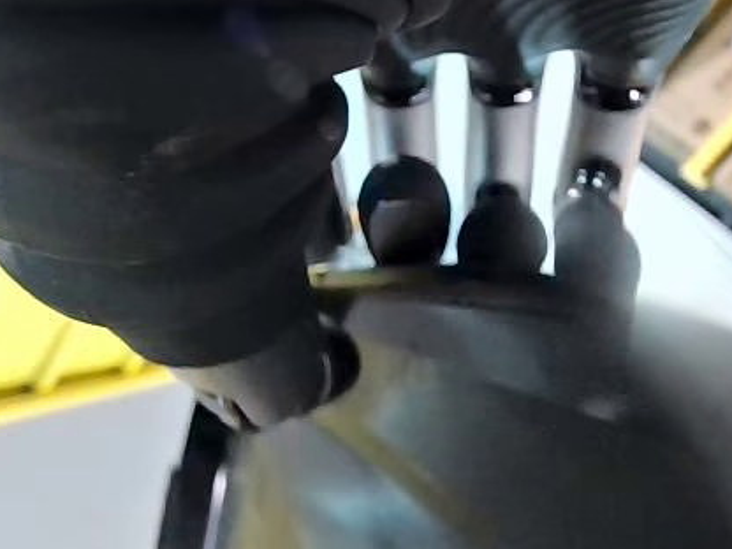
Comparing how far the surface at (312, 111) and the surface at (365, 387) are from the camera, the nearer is the surface at (312, 111).
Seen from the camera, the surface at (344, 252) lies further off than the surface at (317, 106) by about 0.049 m.
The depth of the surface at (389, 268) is 0.115 m.
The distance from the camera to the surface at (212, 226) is 0.064 m.
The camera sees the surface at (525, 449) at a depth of 0.081 m.
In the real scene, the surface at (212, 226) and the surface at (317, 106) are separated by 0.021 m, point to point.
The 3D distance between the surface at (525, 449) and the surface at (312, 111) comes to 0.059 m.
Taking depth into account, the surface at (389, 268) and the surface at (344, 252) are 0.012 m apart.
